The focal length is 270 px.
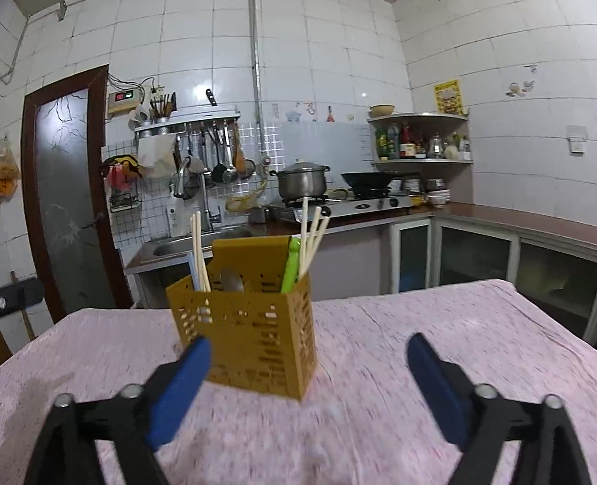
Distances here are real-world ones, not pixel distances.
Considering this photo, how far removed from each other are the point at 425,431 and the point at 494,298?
1.057 feet

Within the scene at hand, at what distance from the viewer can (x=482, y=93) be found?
134.2 cm

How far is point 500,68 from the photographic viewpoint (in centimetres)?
113.0

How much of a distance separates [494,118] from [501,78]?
0.997ft

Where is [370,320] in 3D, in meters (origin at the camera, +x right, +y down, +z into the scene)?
(0.112, 0.121, 0.402)

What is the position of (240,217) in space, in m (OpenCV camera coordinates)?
(-0.334, -0.148, 1.542)

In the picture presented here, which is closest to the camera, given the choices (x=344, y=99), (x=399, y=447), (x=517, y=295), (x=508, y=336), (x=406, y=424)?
(x=399, y=447)

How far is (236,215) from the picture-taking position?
1.524 m

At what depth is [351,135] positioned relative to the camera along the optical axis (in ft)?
5.842

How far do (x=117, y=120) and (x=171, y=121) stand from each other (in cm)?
36.1

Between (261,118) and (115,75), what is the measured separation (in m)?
0.980

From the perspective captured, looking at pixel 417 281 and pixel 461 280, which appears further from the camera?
pixel 417 281

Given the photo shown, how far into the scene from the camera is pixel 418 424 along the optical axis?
0.198m

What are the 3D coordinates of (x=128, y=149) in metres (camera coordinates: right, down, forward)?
(-0.942, -0.528, 1.231)

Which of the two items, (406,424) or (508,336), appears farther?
(508,336)

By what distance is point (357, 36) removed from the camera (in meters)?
1.654

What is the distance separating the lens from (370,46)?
171.2cm

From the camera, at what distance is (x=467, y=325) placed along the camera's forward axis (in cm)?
33.4

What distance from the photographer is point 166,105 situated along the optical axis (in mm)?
1208

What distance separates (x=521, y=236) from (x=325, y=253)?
36.26 inches

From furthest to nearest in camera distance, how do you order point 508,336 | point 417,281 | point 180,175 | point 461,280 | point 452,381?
point 417,281 → point 461,280 → point 180,175 → point 508,336 → point 452,381

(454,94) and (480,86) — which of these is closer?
(480,86)

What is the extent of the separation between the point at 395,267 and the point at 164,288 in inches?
44.10
